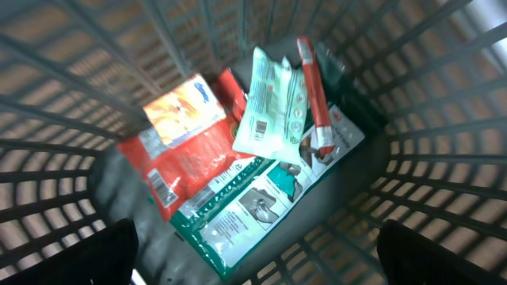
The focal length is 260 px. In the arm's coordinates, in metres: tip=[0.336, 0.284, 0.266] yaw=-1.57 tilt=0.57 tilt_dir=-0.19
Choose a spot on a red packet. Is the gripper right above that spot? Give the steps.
Red packet: pixel (305, 47)
Spot straight below the gripper: (232, 187)
Gap right in the image ≈ 0.091 m
Gap up in the image ≈ 0.180 m
Image right, in the arm's axes = (cos(yaw), sin(yaw)) = (cos(-1.57), sin(-1.57)) = (0.001, -1.000)
Image up, in the arm's axes = (-sin(yaw), cos(yaw)) = (1.000, 0.001)
Move = gap right × image right + gap up × image up = 0.091 × (0.001, -1.000) + 0.180 × (1.000, 0.001) = (0.180, -0.091) m
New position = tip + move = (0.336, 0.284) + (0.180, -0.091) = (0.516, 0.193) m
Distance to move = √(0.180² + (-0.091)²) = 0.202 m
Lined up (within 0.02 m)? 0.202 ≥ 0.02, so no
